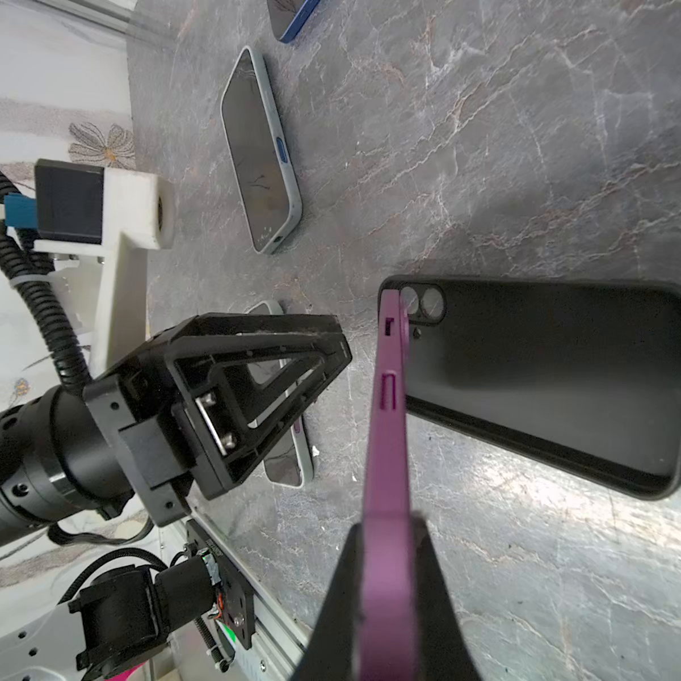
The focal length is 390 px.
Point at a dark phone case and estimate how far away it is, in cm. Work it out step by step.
Position in the image: (559, 370)
Endpoints: (538, 460), (543, 281)
Size in pixels = √((543 - 538)² + (460 - 281)²) = 179 px
True size ≈ 7.5 cm
Depth = focal length × true size / size in pixels = 390 × 7.5 / 179 = 16.3 cm
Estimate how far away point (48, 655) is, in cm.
34.8
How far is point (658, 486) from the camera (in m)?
0.143
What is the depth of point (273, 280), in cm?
34.2
